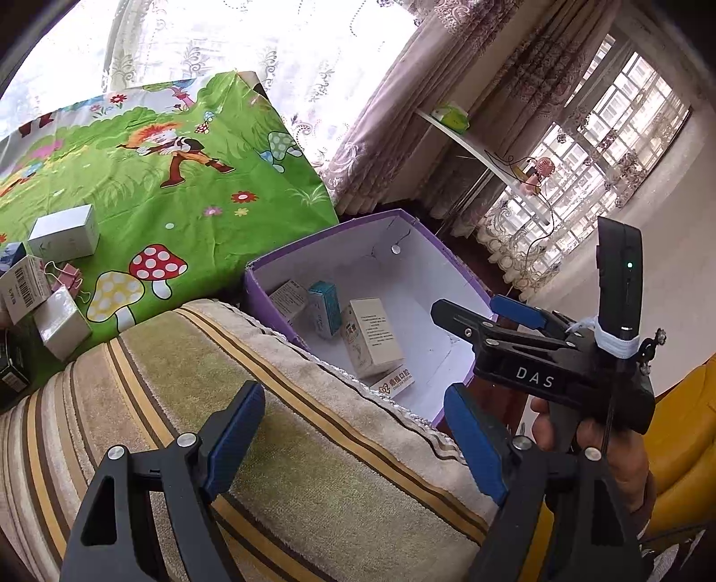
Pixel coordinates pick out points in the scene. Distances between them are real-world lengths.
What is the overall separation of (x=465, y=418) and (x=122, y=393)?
160mm

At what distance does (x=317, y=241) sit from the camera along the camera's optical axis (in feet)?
1.081

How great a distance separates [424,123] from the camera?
1013 millimetres

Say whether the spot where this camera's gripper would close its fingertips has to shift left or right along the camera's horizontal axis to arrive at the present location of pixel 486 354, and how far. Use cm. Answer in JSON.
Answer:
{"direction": "right", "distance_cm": 6.5}

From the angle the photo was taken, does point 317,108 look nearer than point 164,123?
No

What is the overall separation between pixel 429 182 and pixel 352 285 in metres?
1.469

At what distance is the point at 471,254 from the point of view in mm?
1684

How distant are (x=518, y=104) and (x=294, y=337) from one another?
1.666 m

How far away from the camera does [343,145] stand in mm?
1016

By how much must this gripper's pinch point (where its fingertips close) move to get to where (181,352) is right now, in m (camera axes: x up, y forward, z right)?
(0.010, 0.005, -0.098)

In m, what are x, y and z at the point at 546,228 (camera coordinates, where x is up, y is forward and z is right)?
(0.491, 1.328, 1.177)

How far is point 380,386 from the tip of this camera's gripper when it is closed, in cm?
24.0

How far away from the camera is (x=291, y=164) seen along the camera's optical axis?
37.2cm

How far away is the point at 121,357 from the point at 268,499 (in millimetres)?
120

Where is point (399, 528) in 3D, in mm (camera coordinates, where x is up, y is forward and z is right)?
(-87, 83, 18)

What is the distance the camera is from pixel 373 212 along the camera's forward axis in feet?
4.866

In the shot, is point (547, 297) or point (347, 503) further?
point (547, 297)

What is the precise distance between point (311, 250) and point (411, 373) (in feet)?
0.756

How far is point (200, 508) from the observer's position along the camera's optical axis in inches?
1.76

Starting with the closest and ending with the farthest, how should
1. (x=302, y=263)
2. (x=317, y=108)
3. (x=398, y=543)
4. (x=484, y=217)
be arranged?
(x=398, y=543)
(x=302, y=263)
(x=317, y=108)
(x=484, y=217)

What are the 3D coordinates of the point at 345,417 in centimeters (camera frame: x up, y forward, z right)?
(-5.3, 13.1, -0.4)

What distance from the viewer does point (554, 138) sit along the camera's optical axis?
1.062 meters

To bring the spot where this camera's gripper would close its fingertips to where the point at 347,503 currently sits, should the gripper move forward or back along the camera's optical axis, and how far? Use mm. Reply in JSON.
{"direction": "back", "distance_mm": 41}

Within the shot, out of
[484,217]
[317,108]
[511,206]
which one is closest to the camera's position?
[317,108]

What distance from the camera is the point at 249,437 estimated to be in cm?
9.0

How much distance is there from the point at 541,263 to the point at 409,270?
1.472m

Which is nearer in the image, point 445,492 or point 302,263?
point 445,492
